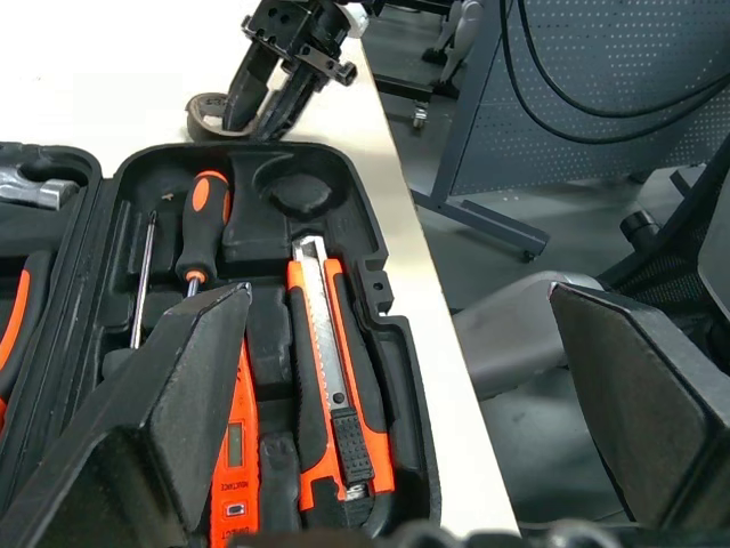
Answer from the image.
<question>What's the camera's distance to the utility knife seen at (325, 367)? Reply in plain English.</question>
<answer>198 mm or so.</answer>
<question>What distance separates the spot at (59, 300) from the camera? Reply in plain English.</question>
<answer>It's roughly 194 mm from the lens.</answer>
<question>Find the depth of the small tester screwdriver seen at (234, 458). Reply in plain English.</question>
<answer>166 mm from the camera.</answer>
